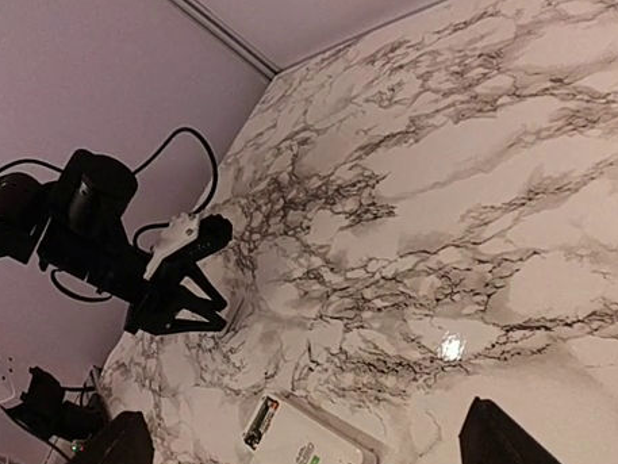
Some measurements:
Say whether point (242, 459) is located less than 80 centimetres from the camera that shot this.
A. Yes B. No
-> A
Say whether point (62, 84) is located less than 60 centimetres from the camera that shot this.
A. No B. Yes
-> A
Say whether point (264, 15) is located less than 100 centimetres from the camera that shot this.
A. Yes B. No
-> A
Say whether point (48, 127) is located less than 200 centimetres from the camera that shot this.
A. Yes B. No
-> A
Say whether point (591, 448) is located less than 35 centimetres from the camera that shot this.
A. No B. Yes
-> B
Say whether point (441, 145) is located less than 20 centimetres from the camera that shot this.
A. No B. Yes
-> A
